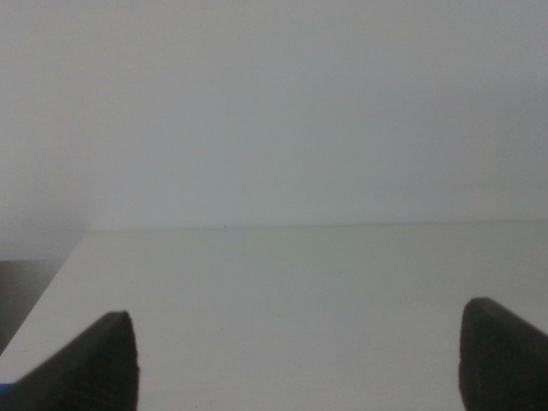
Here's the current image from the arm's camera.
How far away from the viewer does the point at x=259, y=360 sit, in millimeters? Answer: 430 mm, roughly.
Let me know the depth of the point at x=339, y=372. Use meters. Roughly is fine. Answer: Depth: 0.41 m.
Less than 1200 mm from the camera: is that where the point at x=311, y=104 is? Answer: Yes.
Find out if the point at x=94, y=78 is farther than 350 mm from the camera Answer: Yes.
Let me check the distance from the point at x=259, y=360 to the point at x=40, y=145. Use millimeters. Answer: They're about 374 mm apart.
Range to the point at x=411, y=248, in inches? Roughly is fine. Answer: Roughly 24 in from the viewpoint.
